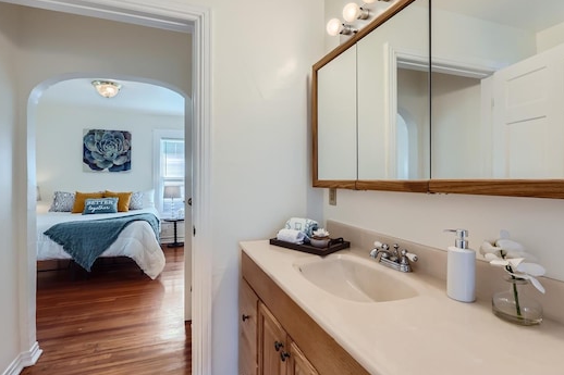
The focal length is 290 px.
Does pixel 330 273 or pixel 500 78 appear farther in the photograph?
pixel 330 273

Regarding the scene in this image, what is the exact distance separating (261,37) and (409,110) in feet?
3.00

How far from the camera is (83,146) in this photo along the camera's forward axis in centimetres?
483

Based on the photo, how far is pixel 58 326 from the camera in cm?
230

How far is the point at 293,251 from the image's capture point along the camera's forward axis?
1.37 m

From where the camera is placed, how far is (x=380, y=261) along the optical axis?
119 centimetres

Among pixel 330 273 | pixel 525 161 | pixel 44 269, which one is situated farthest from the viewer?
pixel 44 269

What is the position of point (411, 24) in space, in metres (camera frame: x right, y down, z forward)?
(0.47, -0.60, 1.06)

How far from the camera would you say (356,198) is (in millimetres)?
1471

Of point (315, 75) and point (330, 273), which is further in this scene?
point (315, 75)

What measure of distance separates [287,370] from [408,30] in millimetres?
1245

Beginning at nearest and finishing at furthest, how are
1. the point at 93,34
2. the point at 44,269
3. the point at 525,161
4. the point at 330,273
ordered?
1. the point at 525,161
2. the point at 330,273
3. the point at 93,34
4. the point at 44,269

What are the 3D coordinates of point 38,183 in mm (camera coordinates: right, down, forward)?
(-3940, -78, 4641)

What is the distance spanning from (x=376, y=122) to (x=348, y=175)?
0.28 metres

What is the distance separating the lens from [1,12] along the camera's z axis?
4.98 feet

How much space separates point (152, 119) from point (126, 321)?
3.83 metres

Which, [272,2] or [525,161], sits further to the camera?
[272,2]

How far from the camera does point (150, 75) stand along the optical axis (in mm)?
2106

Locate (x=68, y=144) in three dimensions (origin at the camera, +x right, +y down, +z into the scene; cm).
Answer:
(-357, -73, 477)

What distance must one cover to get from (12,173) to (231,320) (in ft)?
4.97

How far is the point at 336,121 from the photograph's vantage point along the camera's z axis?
1.49m

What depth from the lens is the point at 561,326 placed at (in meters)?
0.72

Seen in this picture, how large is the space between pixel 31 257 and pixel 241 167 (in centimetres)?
151
